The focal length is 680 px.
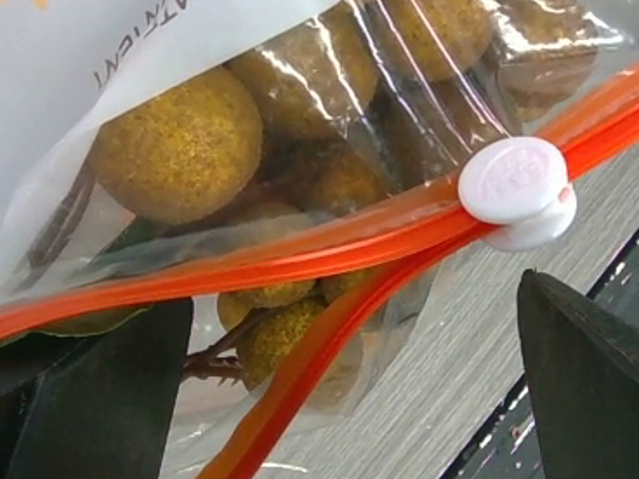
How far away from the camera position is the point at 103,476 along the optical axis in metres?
0.103

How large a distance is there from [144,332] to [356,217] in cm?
4.3

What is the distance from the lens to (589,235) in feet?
1.163

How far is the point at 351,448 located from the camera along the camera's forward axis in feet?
1.088

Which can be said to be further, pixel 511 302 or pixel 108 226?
pixel 511 302

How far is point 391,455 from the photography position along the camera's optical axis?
1.112 ft

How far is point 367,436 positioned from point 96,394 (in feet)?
0.822

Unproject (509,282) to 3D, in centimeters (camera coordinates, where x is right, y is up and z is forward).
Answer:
(9.7, -2.2, 34.4)

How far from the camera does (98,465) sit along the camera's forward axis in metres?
0.100

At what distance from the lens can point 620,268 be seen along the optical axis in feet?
1.196

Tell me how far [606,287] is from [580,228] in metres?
0.039

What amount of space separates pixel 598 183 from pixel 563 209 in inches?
11.00

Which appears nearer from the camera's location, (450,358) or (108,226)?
(108,226)

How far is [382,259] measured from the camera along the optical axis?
0.100 meters

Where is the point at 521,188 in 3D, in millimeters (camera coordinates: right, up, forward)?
(29, 7, 94)

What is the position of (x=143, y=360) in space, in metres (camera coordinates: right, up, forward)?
(-0.030, -0.021, 0.120)

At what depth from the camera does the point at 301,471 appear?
325 millimetres

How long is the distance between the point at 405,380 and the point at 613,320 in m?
0.234

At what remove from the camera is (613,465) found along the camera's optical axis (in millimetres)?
92

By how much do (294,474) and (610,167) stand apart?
0.224 metres
